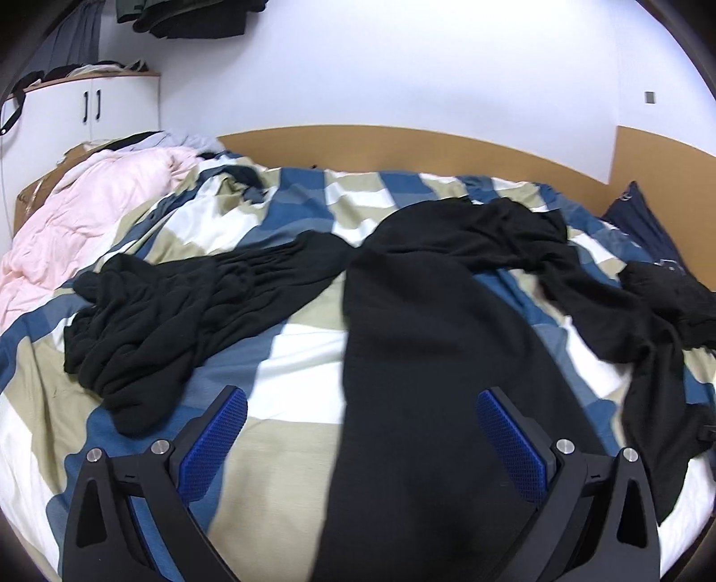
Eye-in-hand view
Question: How far off is the checked bed cover seen at 296,354 from whoever took this picture in centimeters? Just the number.
Answer: 24.5

Question: Given the wooden headboard seen at 403,148 and point 193,256, return the one farther from the camera.
Answer: wooden headboard seen at 403,148

Question: What's the camera depth reading for the black long-sleeved garment seen at 430,340 in centimeters? Just the number.
Answer: 25.6

Question: Which is nearer to us in this shot, point 350,436 or point 398,537?
Answer: point 398,537

Question: Please verify whether the lens is less than 4.3 centimeters from point 501,417. Yes or no?
Answer: no

Question: Distance of point 240,151 from the lens in centimeters? Just the number.
Answer: 94.6

Question: What's the depth to point 493,189 in centimeters? Just the number.
Answer: 92.5

Question: distance from the wooden headboard seen at 403,148 to the black long-sleeved garment seen at 430,340 in centimeters? Just the number.
Answer: 92.7

